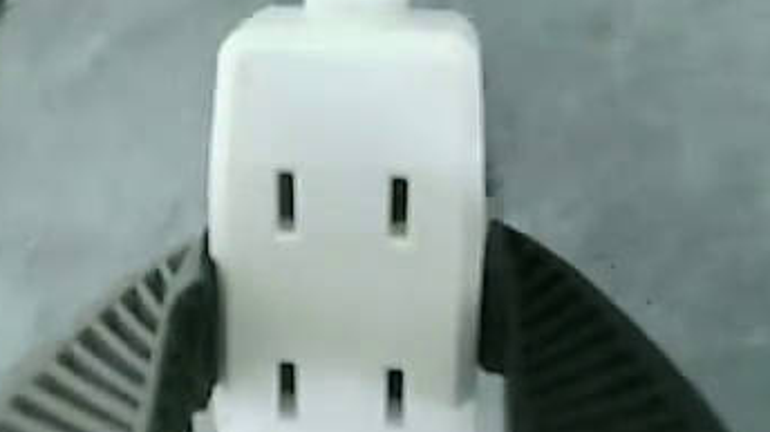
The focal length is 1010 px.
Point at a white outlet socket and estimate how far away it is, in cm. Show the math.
Pixel: (350, 236)
Edge pixels: (209, 207), (484, 207)
Size in pixels = 484 − 209 = 275 px
True size ≈ 3.3 cm
Depth = focal length × true size ÷ size in pixels = 1010 × 3.3 ÷ 275 = 12.1 cm
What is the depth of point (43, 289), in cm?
27.8
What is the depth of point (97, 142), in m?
0.267
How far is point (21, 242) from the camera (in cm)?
27.7
